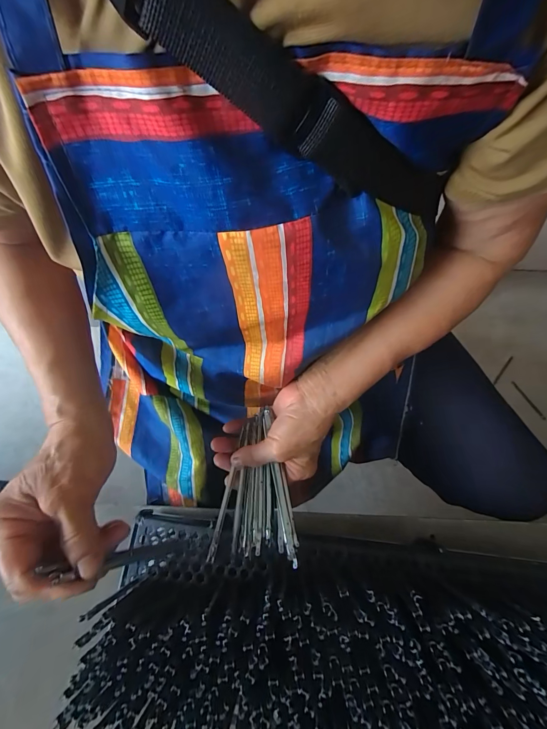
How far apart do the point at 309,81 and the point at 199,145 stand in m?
0.054

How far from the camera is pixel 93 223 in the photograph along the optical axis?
0.554 ft

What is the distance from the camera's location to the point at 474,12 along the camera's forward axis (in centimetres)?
11.5

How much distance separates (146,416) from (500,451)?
0.447 meters

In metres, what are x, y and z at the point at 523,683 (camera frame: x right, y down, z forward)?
(0.162, 0.206, 0.211)

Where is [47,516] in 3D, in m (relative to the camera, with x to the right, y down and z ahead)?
(-0.152, 0.102, 0.219)

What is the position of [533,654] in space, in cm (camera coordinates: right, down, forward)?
(17.3, 19.3, 21.6)

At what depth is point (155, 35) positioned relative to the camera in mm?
122

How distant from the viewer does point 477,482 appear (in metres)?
0.406

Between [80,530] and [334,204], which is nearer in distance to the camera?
[334,204]

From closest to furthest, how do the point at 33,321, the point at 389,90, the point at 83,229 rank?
1. the point at 389,90
2. the point at 83,229
3. the point at 33,321

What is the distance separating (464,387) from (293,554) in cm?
30.5

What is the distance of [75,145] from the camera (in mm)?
147

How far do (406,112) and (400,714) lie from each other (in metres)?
0.343

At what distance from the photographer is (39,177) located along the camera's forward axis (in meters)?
0.171

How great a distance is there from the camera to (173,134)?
0.465 feet

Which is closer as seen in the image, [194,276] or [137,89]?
[137,89]

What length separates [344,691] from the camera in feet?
0.701

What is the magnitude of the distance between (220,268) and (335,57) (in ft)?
0.357

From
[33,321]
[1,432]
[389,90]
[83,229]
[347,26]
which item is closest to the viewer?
[347,26]

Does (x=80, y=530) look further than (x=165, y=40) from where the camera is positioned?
Yes

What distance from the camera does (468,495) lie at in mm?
414

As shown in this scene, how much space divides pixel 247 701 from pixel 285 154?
33.2 centimetres
